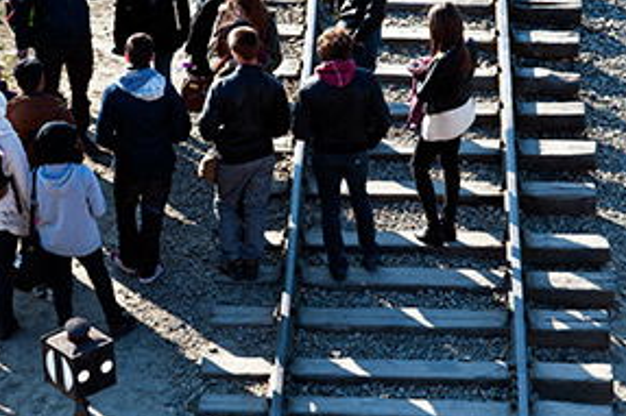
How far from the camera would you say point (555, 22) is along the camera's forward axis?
1598cm

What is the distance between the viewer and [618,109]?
15.1 metres

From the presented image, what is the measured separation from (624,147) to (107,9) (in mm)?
4830

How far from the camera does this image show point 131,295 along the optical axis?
42.5 ft

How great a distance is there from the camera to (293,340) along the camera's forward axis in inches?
487

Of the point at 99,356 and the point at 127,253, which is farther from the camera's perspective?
the point at 127,253

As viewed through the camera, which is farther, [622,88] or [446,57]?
[622,88]

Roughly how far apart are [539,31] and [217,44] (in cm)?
381

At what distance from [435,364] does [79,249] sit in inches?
96.9

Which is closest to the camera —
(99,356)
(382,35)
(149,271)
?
(99,356)

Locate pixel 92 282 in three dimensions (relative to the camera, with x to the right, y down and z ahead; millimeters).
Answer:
(-1494, 503, 12347)

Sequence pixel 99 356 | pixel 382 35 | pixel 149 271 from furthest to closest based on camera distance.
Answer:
pixel 382 35, pixel 149 271, pixel 99 356

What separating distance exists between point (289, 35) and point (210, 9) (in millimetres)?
1923

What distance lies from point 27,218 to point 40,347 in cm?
92

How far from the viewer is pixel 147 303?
1286 centimetres

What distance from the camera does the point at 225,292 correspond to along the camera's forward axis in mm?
12924

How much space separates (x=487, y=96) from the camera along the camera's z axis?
14770mm

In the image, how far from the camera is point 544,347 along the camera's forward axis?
12.5m

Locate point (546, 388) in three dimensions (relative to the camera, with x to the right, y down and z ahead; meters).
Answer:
(1.53, 1.19, 12.09)

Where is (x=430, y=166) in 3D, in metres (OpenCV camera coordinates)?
(0.90, -0.32, 13.92)

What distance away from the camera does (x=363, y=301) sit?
12.8m

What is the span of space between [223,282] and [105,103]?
1.62 m
